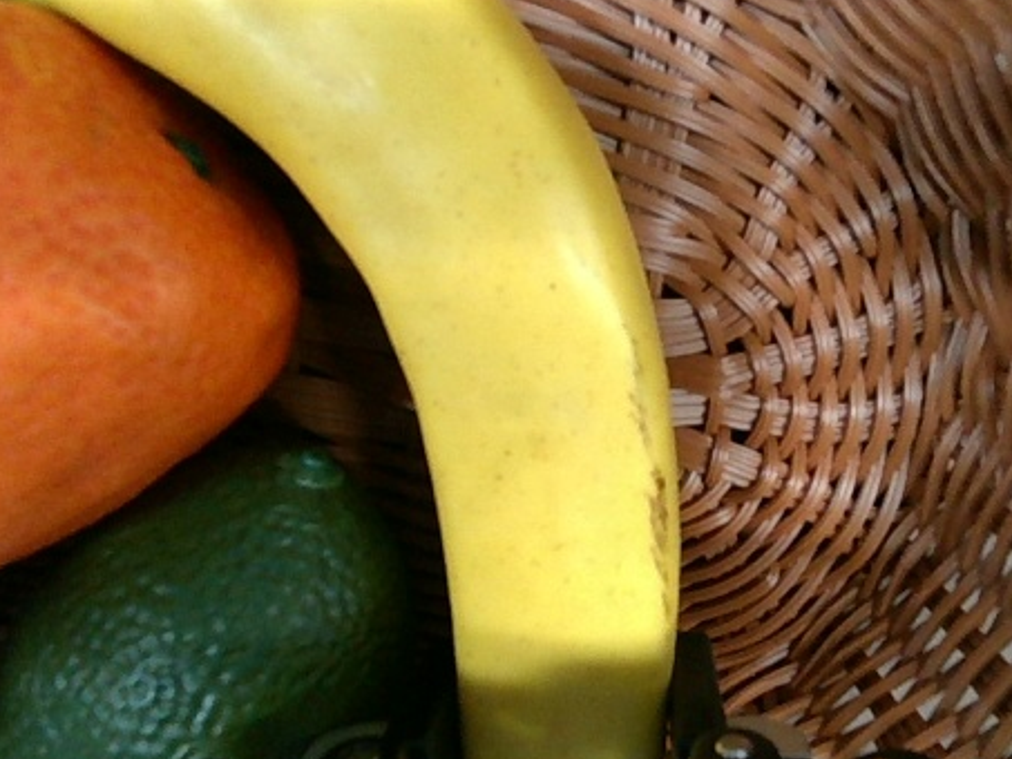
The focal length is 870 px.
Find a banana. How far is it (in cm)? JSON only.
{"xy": [490, 275], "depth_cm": 10.8}
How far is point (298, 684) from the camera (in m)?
0.128
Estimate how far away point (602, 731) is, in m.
0.132
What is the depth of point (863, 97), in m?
0.138
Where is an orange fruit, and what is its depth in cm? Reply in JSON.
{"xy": [63, 275], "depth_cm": 9.8}
